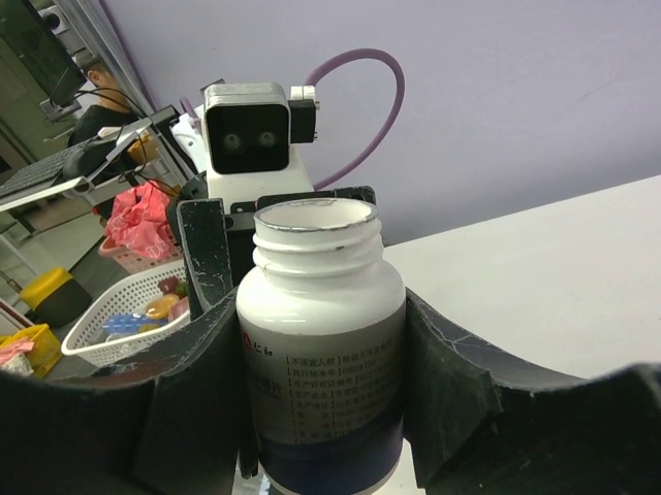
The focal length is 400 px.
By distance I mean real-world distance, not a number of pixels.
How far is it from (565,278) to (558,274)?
1.3 centimetres

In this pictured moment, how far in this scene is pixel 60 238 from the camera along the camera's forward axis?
4268 millimetres

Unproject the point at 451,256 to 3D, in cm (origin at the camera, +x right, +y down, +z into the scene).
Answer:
(20.4, 1.2, 67.9)

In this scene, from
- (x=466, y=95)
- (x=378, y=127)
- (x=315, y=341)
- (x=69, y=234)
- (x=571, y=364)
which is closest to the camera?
(x=315, y=341)

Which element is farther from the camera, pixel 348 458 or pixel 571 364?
pixel 571 364

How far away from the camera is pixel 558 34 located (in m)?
0.587

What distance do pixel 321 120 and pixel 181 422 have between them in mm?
689

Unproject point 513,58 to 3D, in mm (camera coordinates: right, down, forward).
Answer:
(281, -293, 613)

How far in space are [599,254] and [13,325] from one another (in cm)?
348.0

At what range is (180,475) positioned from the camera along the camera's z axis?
0.075m

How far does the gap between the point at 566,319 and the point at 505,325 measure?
0.071m

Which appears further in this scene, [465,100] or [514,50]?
[465,100]

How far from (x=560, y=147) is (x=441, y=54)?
26.3 centimetres

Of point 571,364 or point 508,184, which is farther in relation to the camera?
point 508,184

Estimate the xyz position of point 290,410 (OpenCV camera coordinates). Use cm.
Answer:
(-1.1, 4.3, 10.8)

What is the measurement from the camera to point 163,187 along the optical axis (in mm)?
793

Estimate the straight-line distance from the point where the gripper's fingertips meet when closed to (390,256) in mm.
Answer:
611

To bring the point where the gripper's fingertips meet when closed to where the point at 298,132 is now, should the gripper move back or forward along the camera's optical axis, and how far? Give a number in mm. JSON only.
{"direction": "forward", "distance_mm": 64}

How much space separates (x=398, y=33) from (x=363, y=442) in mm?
638

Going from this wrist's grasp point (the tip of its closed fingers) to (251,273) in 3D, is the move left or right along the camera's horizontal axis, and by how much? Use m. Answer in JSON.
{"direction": "left", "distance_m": 0.021}

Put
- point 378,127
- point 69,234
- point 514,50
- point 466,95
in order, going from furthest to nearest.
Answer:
point 69,234
point 378,127
point 466,95
point 514,50

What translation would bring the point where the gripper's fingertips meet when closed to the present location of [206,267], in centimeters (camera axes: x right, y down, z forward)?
(-5.2, -0.9, 2.6)

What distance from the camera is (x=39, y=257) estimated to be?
400.0 cm

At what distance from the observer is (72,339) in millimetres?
827

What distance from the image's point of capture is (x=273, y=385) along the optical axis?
0.352ft

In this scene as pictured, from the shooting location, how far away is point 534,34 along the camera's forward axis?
590 millimetres

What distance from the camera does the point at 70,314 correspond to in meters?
3.095
